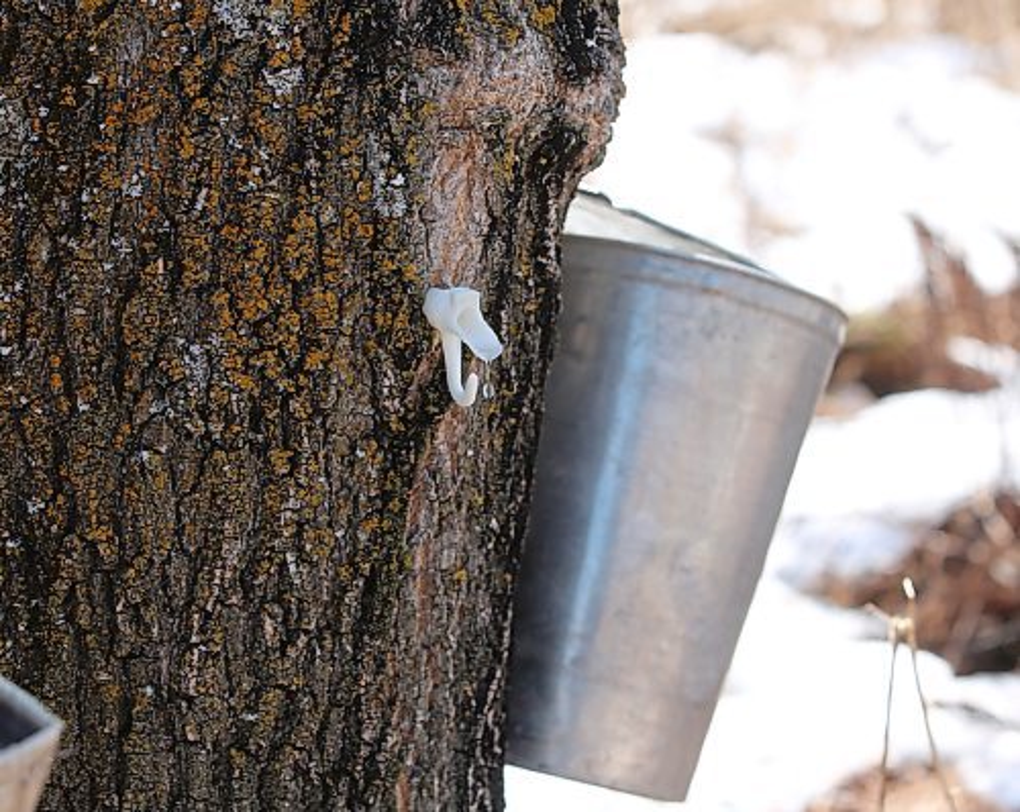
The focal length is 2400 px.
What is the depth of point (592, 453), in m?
1.322
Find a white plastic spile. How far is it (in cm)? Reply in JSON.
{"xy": [457, 331], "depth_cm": 110.8}
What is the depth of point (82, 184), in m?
1.092
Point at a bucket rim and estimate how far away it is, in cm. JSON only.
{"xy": [719, 266], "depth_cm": 130.8}
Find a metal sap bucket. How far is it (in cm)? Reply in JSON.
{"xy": [655, 494], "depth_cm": 132.7}
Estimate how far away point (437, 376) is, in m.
1.137
